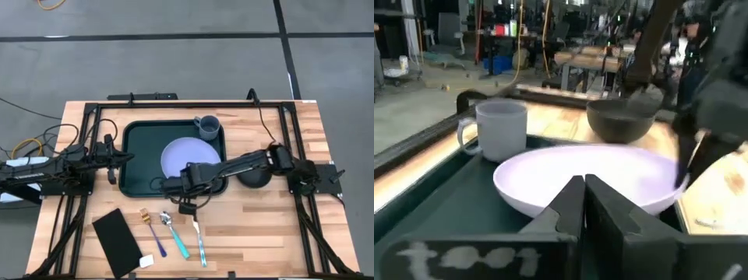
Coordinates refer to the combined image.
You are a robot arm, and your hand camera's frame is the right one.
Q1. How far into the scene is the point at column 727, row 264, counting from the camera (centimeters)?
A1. 4cm

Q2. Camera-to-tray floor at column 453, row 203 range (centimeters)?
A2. 34cm

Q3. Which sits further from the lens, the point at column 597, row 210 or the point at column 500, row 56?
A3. The point at column 500, row 56

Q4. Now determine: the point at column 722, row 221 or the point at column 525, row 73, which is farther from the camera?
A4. The point at column 525, row 73

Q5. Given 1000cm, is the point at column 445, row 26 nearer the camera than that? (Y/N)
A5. Y

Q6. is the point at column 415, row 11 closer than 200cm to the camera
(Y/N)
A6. N

